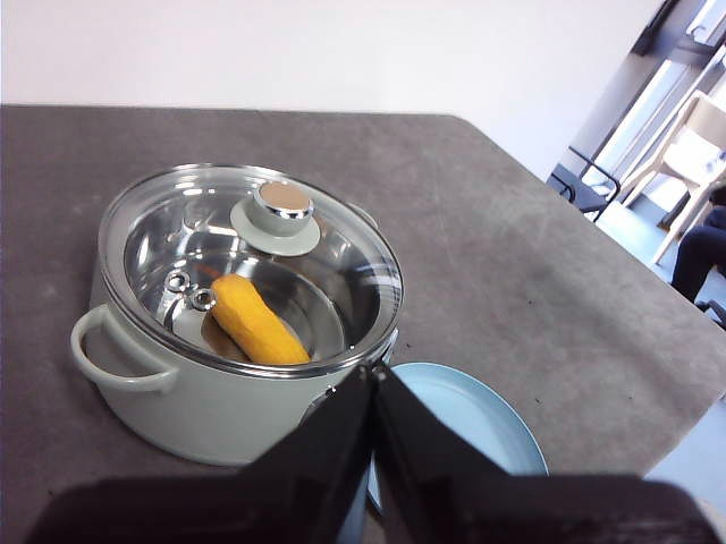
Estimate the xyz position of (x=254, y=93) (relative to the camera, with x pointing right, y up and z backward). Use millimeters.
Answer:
(-201, 308, -888)

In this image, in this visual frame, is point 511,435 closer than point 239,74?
Yes

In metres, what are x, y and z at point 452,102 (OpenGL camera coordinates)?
(0.189, 0.400, -1.212)

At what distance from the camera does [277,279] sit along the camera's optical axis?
517 mm

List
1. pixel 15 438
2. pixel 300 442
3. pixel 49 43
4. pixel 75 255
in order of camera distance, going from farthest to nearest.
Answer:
1. pixel 49 43
2. pixel 75 255
3. pixel 15 438
4. pixel 300 442

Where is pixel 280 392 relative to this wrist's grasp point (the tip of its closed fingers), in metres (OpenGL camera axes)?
(-0.060, -0.053, -0.207)

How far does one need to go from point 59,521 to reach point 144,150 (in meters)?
0.728

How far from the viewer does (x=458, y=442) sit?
89 millimetres

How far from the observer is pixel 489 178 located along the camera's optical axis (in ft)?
3.345

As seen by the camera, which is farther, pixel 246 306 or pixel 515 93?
pixel 515 93

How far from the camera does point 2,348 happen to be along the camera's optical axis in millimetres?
429

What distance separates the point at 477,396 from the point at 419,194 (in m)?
0.417

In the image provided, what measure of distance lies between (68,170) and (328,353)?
39.9 centimetres

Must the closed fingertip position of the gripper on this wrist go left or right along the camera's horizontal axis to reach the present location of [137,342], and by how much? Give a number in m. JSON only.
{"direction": "left", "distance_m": 0.150}

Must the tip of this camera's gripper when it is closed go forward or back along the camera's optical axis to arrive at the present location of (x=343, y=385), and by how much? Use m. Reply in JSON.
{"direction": "back", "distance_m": 0.020}

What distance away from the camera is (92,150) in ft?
2.171

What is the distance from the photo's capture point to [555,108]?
1516 mm

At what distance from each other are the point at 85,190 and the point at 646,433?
72.1 cm

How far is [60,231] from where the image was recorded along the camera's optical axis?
0.544 meters

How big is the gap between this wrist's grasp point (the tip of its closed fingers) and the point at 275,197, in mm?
266

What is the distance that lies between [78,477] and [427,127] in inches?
36.87

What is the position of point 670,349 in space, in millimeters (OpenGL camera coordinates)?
(449, -116, -776)

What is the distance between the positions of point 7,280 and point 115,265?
0.202 metres

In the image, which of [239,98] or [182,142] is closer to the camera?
[182,142]

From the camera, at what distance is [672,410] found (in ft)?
2.196

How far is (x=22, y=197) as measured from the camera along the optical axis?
561 mm

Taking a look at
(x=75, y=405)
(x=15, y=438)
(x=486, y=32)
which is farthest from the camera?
(x=486, y=32)
